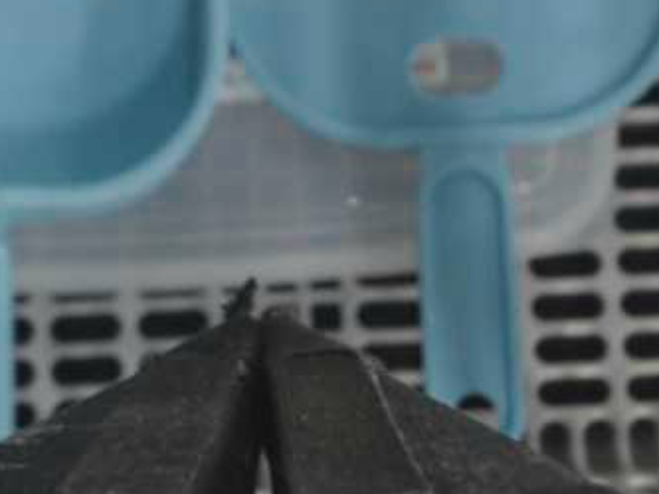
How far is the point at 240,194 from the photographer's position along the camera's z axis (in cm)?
34.8

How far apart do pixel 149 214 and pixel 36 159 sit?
34 mm

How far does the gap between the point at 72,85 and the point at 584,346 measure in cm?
19.2

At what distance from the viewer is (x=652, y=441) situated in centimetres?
42.1

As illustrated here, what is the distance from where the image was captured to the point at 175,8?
1.149ft

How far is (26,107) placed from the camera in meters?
0.35

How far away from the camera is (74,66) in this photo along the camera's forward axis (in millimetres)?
351

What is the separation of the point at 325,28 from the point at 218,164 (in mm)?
48

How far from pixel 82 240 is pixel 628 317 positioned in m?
0.19

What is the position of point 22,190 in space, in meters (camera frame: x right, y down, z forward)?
(-0.078, -0.014, 0.318)

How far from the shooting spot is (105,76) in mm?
349

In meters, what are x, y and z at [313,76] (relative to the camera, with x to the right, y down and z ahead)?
(-0.004, -0.047, 0.346)

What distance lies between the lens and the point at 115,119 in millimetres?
345

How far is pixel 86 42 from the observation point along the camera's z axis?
1.153ft

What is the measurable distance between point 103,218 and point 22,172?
0.083 feet

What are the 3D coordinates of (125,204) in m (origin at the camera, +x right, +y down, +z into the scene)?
(-0.056, -0.012, 0.346)

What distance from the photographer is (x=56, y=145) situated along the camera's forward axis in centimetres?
34.6

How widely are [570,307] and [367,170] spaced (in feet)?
0.38
